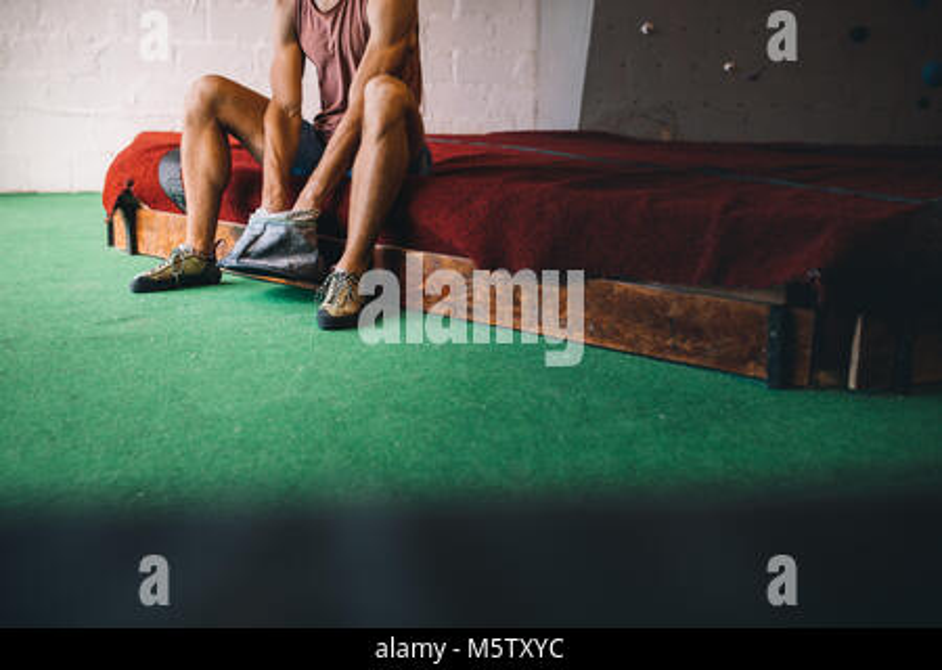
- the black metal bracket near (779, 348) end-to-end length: 0.5 feet.
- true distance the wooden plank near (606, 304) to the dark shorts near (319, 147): 2.9 feet.
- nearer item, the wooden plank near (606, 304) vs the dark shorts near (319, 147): The wooden plank.
